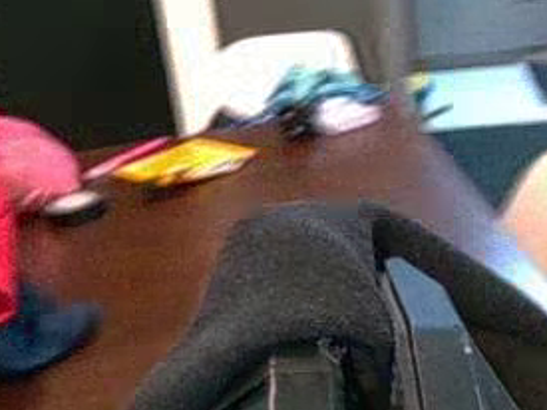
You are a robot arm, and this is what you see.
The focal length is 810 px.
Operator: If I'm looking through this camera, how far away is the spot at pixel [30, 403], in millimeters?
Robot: 464 mm.
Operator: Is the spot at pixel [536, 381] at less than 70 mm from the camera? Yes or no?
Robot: no
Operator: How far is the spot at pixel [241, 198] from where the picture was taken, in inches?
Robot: It's about 30.4 in away.
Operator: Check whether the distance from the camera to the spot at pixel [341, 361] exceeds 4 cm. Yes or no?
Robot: yes
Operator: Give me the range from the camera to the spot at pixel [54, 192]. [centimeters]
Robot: Approximately 80.7 cm.
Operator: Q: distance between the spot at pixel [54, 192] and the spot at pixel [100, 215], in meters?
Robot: 0.066 m
